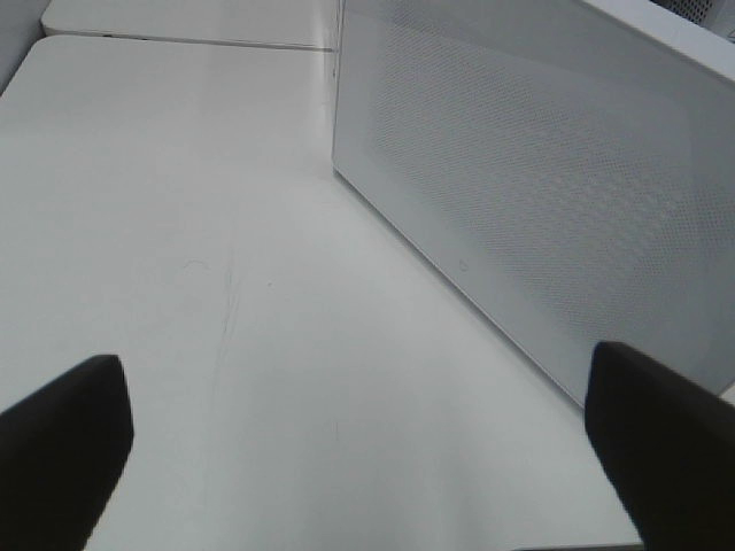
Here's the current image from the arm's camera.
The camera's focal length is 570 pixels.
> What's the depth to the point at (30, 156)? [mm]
534 mm
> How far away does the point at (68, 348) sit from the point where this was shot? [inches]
15.9 in
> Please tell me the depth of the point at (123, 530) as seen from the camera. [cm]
32.9 cm
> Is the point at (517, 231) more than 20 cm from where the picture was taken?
yes
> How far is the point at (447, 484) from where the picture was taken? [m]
0.362 m
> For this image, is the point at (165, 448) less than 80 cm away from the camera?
yes
